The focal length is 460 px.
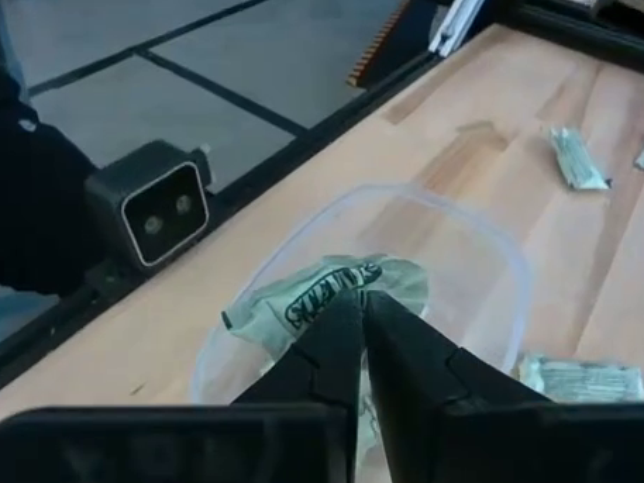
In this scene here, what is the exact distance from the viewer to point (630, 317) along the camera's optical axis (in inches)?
9.18

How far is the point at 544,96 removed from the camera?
0.382m

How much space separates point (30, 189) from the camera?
0.564m

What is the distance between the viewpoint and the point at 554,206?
0.288m

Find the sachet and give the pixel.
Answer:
(330, 285)

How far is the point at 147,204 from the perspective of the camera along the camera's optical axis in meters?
0.203

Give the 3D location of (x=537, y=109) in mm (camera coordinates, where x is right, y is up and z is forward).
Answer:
(174, 107, 367)

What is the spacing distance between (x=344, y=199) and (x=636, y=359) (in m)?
0.172

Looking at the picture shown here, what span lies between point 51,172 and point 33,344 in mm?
464

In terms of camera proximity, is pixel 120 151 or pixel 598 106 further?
pixel 120 151

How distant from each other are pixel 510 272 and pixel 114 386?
0.202m

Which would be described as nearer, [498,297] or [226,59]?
[498,297]

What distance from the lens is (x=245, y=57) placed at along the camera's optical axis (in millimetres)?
2033

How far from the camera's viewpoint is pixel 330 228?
262 mm

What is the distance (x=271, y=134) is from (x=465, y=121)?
1.373 meters

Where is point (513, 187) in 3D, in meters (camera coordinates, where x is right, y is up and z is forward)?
(0.125, 0.035, 0.297)

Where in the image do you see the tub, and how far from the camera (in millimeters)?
(479, 247), 260 millimeters

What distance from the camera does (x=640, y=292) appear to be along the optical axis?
245 millimetres

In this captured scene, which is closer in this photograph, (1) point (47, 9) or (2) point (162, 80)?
(2) point (162, 80)
